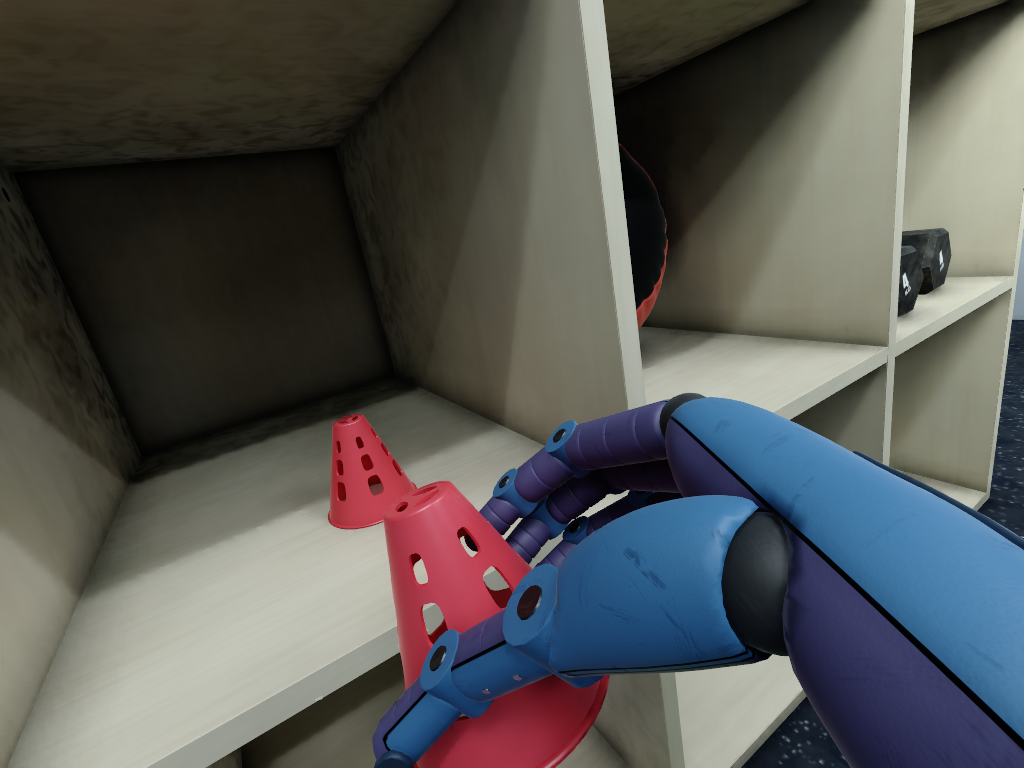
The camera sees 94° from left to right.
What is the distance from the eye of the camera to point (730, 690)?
0.595m

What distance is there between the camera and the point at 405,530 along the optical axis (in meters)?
0.152

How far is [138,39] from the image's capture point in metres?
0.336

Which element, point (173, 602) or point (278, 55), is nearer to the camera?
point (173, 602)

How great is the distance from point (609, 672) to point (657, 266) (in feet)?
1.919

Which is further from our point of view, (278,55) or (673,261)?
(673,261)

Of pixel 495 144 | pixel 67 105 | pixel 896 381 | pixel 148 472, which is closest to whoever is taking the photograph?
pixel 495 144

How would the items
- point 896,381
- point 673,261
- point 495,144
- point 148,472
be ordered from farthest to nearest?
point 896,381, point 673,261, point 148,472, point 495,144

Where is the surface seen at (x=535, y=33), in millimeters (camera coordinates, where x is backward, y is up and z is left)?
(-310, 225, -15)

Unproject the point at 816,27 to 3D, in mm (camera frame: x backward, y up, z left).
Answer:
(-514, 381, -325)

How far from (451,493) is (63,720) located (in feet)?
0.912

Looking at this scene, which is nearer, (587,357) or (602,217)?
(602,217)

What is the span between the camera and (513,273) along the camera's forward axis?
1.380ft

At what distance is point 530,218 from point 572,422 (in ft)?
0.794

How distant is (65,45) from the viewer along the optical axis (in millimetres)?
326

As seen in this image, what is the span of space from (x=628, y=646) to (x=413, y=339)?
65.0 cm

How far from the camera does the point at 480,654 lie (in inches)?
4.82

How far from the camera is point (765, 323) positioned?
666 mm

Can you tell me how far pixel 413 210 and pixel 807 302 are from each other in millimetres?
501

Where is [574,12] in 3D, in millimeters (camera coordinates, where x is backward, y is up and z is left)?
(-279, 215, -36)

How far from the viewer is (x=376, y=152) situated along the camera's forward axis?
603 millimetres

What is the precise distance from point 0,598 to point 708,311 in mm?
788

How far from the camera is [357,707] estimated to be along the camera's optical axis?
0.668 metres
